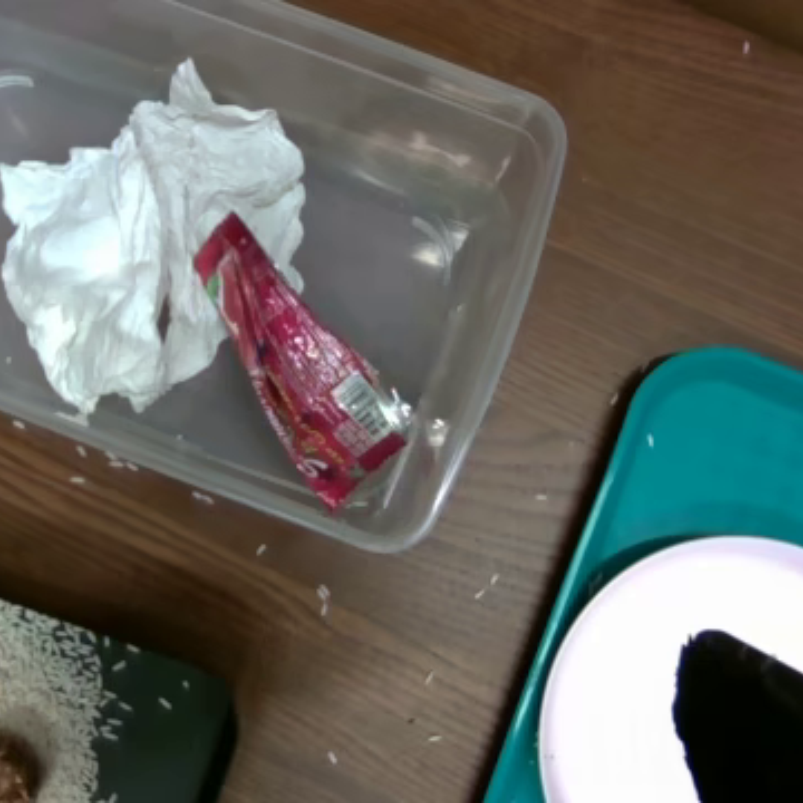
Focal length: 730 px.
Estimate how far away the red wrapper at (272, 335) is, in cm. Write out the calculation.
Actual size ≈ 13.2 cm
Endpoints: (204, 243), (373, 470)
Size in pixels = √((373 − 204)² + (470 − 243)²) = 283 px
Distance = focal length × actual size ÷ size in pixels = 730 × 13.2 ÷ 283 = 34.0 cm
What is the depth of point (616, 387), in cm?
37.0
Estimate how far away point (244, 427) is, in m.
0.36
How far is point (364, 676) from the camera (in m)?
0.34
